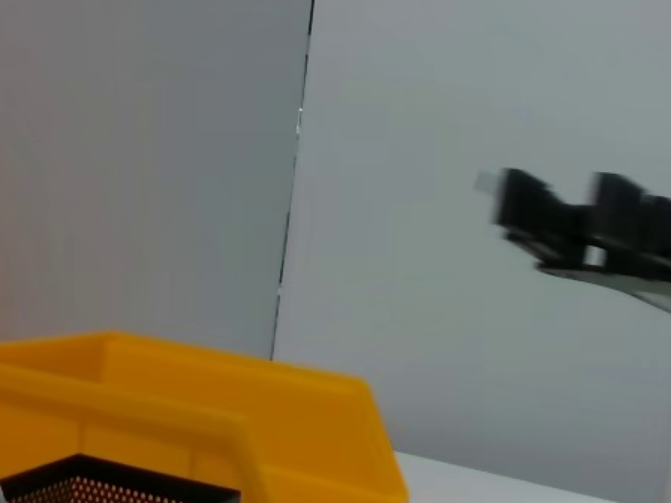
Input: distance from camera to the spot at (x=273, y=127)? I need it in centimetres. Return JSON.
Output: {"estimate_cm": 89.3}
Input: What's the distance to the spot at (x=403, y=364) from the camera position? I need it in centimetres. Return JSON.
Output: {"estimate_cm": 90.7}
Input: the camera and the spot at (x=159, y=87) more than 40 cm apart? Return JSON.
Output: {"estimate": true}
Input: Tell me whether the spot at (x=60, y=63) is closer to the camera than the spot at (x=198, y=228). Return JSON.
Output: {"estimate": true}
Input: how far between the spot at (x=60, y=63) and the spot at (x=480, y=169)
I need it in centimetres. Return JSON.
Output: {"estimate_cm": 42.8}
